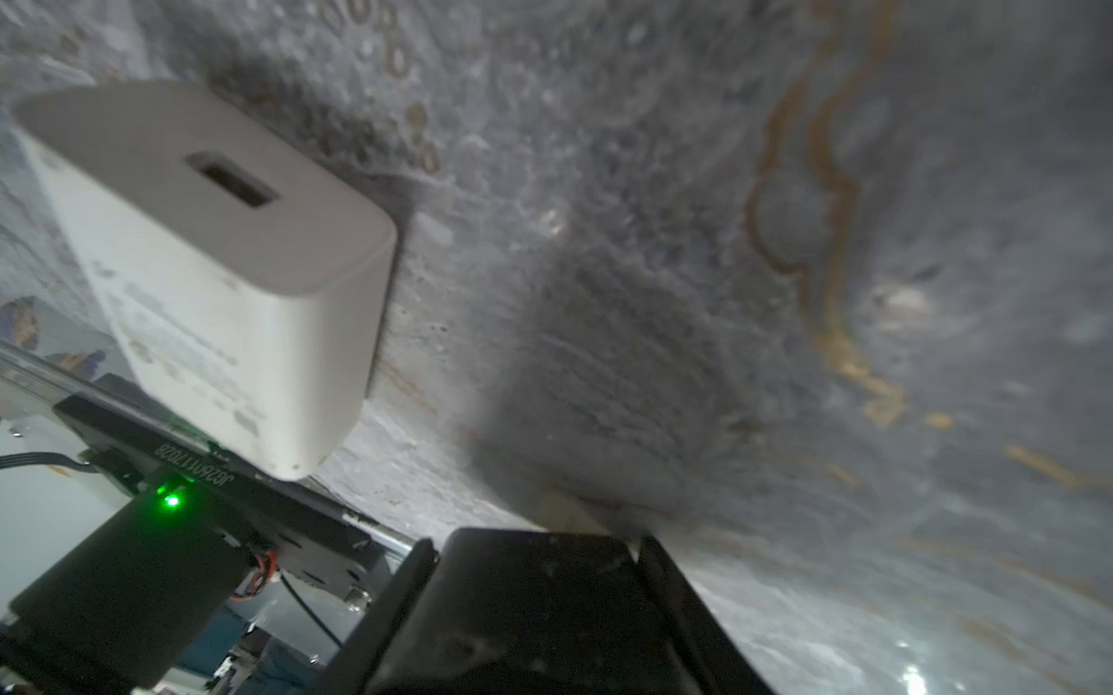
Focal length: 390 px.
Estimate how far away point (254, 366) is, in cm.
6.0
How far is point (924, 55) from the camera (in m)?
0.04
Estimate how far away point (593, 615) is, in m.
0.06
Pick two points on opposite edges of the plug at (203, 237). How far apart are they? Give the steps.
Physical span ≈ 4.8 cm
Edges: (123, 354), (274, 134)
Span in the image = √((274 − 123)² + (354 − 134)²) = 267 px
